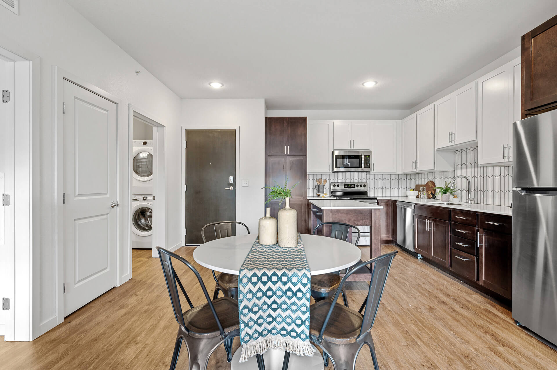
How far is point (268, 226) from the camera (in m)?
1.69
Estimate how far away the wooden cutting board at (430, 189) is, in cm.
457.8
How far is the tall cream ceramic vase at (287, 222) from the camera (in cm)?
162.2
